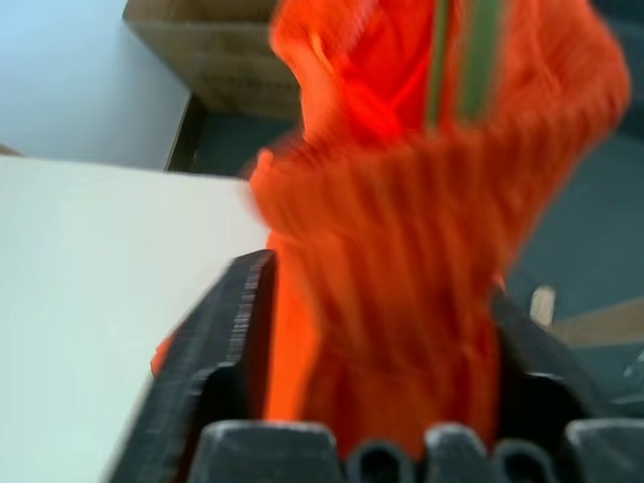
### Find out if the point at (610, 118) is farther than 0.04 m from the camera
Yes

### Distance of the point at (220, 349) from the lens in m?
0.064 m

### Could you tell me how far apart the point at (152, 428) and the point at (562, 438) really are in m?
0.063 m

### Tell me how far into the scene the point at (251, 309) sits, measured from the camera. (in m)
0.070 m

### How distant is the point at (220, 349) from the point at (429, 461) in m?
0.036 m

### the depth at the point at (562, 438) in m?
0.058 m

